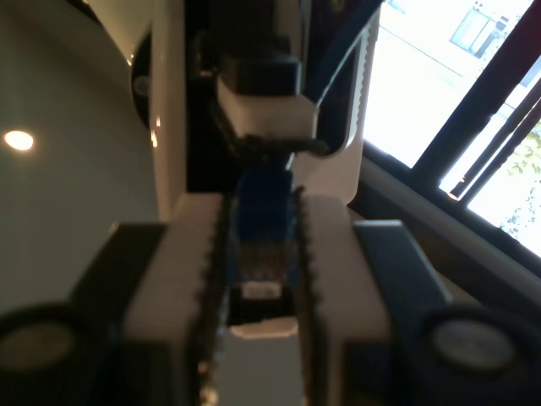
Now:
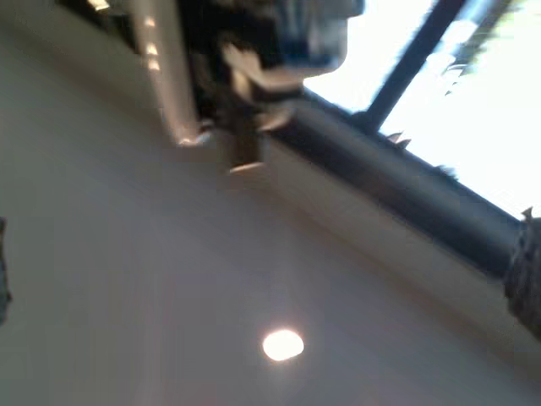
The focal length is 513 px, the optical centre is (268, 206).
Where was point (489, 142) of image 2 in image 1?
out of view
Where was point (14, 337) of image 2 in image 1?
hidden
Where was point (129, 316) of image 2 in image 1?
hidden
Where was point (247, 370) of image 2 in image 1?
out of view
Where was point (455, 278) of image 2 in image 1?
hidden
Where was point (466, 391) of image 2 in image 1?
out of view
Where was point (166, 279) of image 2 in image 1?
hidden
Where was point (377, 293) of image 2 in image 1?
hidden
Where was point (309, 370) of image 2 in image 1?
out of view
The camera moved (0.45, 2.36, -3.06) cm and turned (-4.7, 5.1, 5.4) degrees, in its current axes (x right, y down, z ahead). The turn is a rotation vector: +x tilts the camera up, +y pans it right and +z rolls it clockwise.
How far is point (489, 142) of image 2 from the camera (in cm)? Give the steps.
In image 1: out of view, so can't triangulate
Estimated depth ≈ 158.9 cm
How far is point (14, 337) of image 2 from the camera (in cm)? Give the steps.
In image 1: hidden, so can't triangulate
Estimated depth ≈ 122.0 cm
